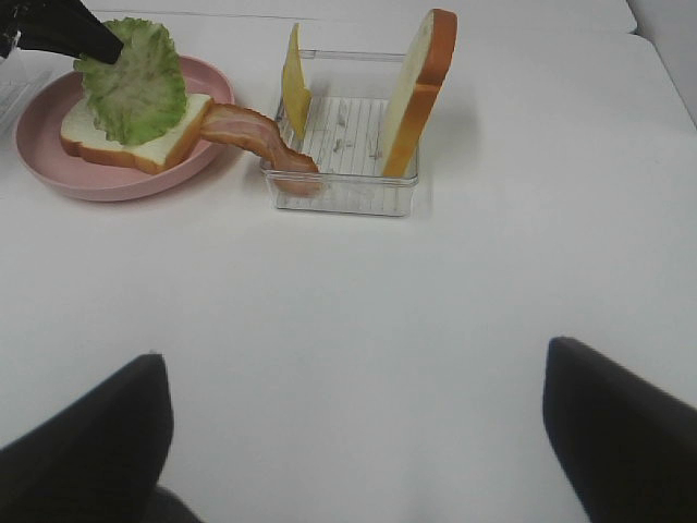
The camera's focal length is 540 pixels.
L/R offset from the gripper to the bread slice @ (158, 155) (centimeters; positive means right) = -16.2
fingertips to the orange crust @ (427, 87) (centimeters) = 33.2
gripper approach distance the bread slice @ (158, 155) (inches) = 15.2
